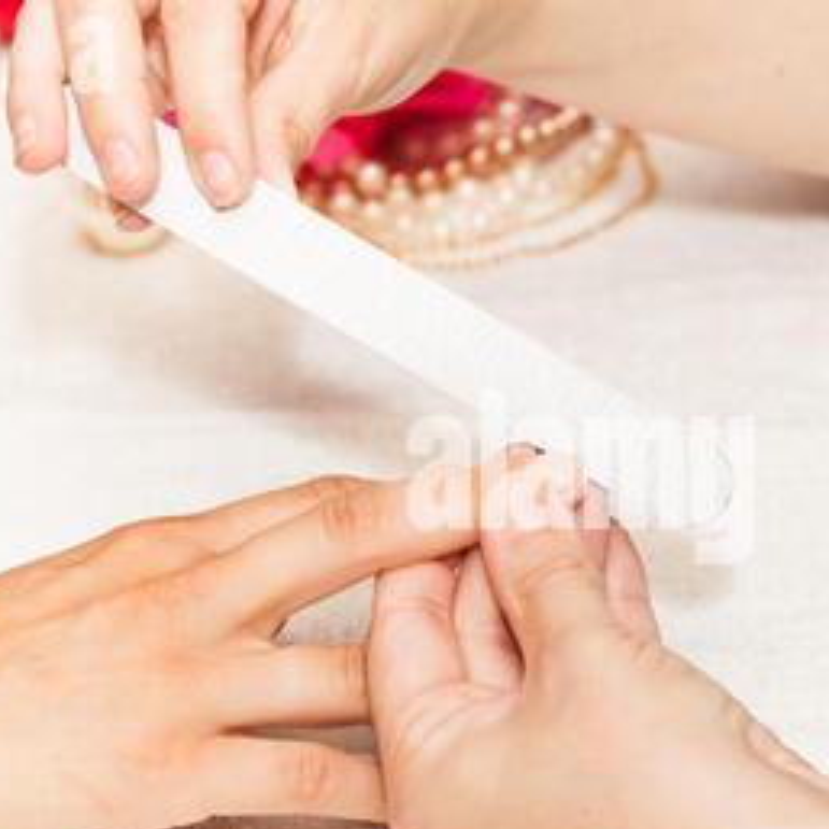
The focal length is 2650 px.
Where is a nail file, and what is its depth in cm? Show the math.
Position in the image: (379, 304)
Opposite edges: (69, 124), (649, 414)
Size in the image = sqrt((649 - 69)^2 + (414 - 124)^2) = 648 px
Physical size ≈ 15.0 cm
Depth = focal length * physical size / size in the image = 2650 * 15.0 / 648 = 61.3 cm
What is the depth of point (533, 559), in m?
0.598
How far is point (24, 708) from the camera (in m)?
0.603
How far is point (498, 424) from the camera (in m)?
0.618
